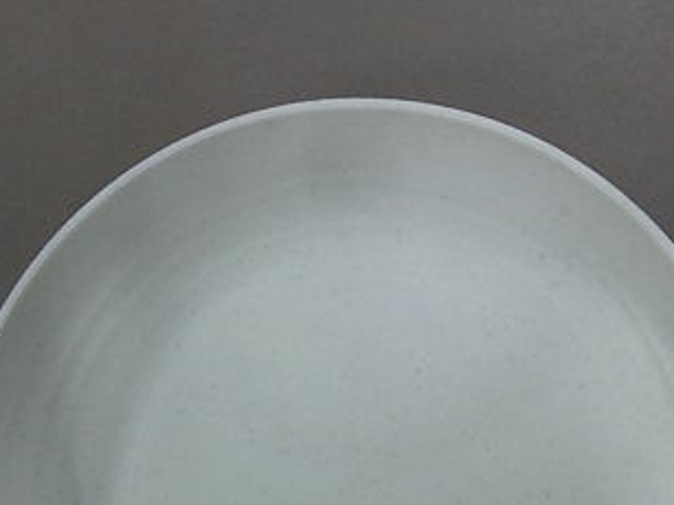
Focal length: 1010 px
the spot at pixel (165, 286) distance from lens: 28.0 cm
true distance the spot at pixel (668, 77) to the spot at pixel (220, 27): 13.3 cm
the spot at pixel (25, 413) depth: 26.8 cm
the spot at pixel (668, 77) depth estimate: 28.2 cm
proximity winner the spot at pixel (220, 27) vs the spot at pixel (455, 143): The spot at pixel (455, 143)
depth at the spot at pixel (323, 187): 27.8 cm
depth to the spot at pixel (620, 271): 25.2 cm
